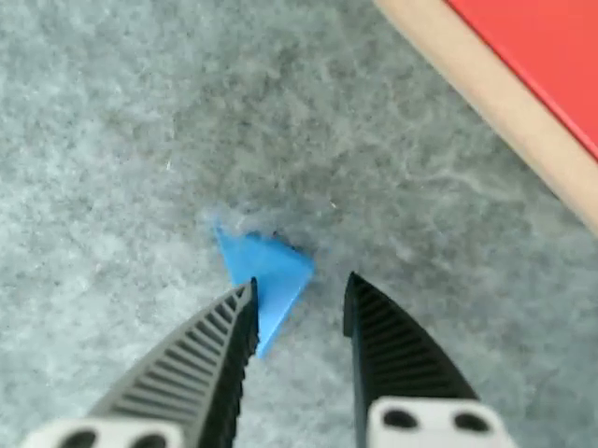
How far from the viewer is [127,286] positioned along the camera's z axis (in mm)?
142

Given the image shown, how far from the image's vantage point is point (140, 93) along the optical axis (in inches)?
5.07

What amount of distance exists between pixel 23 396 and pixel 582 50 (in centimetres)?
21.2

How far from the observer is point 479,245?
0.128 m

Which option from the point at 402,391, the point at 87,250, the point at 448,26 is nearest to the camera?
the point at 402,391

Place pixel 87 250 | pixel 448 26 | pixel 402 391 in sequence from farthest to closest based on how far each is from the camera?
pixel 87 250, pixel 448 26, pixel 402 391

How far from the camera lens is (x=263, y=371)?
144mm

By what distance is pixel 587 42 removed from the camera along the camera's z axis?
110 millimetres

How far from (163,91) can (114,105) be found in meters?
0.016

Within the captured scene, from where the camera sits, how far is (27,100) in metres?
0.133

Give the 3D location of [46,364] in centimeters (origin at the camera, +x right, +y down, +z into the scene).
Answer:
(-9.0, 5.0, 15.1)

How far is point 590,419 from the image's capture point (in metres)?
0.135

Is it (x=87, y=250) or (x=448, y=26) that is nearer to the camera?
(x=448, y=26)

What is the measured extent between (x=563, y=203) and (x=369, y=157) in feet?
0.188

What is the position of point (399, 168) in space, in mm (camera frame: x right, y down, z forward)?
(30, -17, 125)

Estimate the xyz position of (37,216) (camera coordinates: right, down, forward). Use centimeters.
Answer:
(-8.6, -0.3, 14.0)

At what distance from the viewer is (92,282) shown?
0.469 ft

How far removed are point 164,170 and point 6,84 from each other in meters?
0.057

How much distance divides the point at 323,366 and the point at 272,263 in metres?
0.043

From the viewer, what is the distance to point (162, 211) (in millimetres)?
136

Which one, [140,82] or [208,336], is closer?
[208,336]

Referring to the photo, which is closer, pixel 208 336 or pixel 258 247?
pixel 208 336

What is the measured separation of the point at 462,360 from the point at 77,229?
13.3 cm
